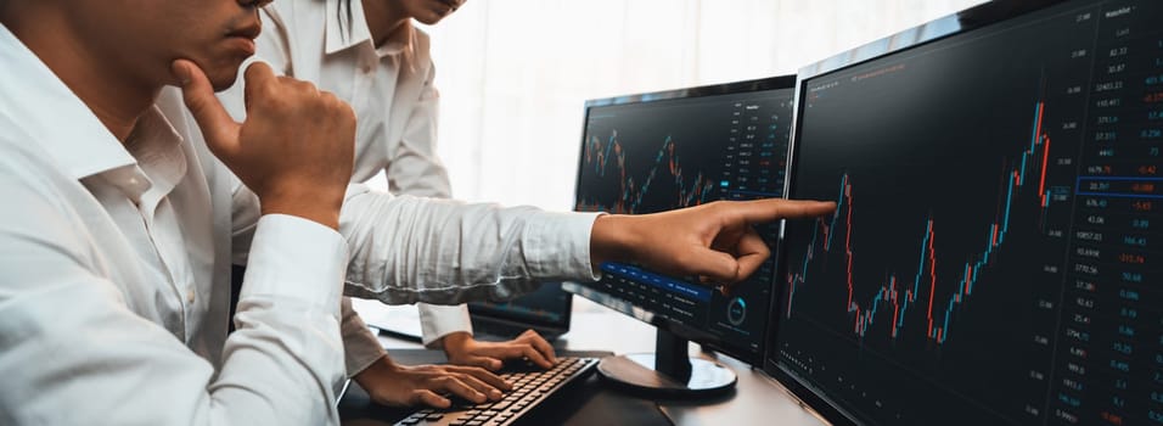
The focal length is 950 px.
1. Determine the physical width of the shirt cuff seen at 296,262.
0.09 meters
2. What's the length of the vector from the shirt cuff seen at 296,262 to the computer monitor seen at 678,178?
0.55 meters
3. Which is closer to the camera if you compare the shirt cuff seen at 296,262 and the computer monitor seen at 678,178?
the shirt cuff
